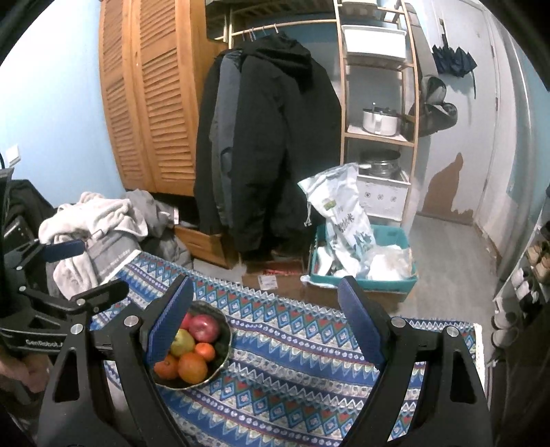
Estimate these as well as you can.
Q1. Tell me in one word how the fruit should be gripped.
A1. Gently

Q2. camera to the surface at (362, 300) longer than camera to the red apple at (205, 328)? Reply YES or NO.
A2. NO.

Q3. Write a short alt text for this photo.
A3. A bowl of fruit sits on a patterned tablecloth in a cluttered room.

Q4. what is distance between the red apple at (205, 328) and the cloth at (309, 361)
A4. Approx. 23.7 centimetres.

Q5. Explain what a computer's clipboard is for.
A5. It temporarily holds copied or cut data so that it can be pasted elsewhere.

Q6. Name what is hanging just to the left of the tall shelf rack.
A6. Dark jackets

